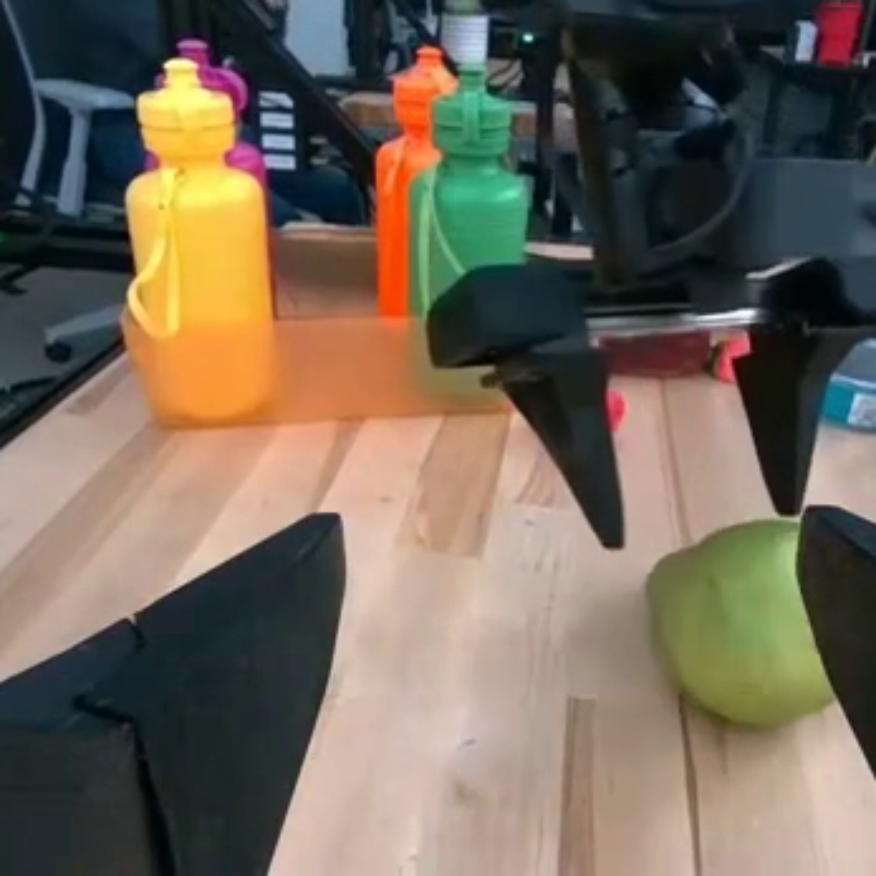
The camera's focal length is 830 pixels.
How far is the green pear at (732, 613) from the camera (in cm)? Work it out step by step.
True size: about 6.9 cm
Endpoints: (716, 534), (755, 724)
Size in the image = sqrt((755 - 716)^2 + (724 - 534)^2) = 194 px
Distance from the camera = focal length * true size / size in the image = 830 * 6.9 / 194 = 29.5 cm
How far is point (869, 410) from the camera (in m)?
0.517
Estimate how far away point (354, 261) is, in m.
0.671
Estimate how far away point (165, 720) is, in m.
0.063
